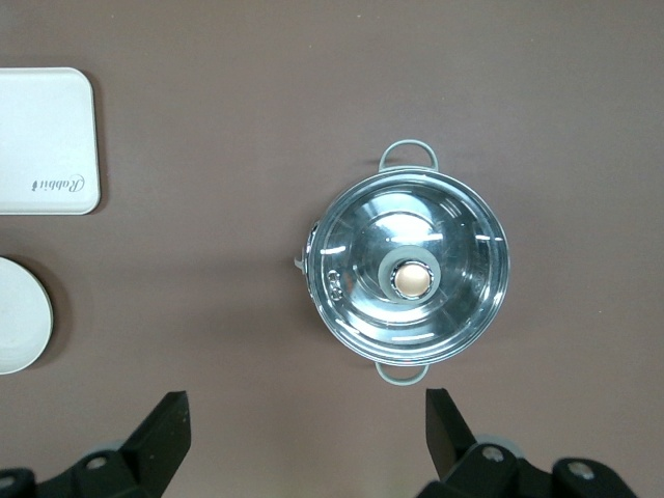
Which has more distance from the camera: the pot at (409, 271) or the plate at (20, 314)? The more distant is the plate.
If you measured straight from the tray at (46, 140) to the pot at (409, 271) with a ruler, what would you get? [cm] 59.5cm or so.
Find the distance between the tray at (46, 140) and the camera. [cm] I'd estimate 62.0cm.
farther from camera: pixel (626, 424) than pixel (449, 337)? Yes.
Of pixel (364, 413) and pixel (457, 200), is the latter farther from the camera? No.
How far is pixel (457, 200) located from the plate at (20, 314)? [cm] I'd say 70.1cm.
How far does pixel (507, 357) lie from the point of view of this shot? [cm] Depth: 62.2cm.
